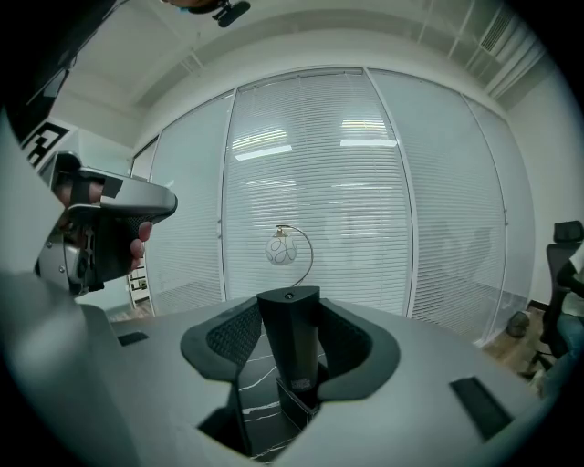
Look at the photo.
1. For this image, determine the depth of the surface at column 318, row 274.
about 68.5 cm
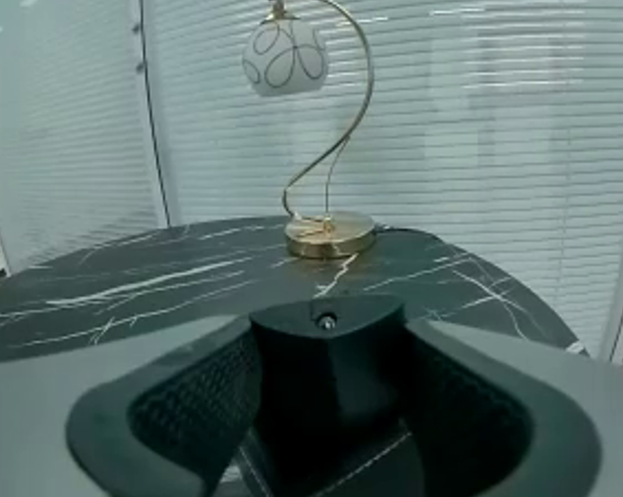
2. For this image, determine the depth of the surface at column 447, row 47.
about 48.5 cm
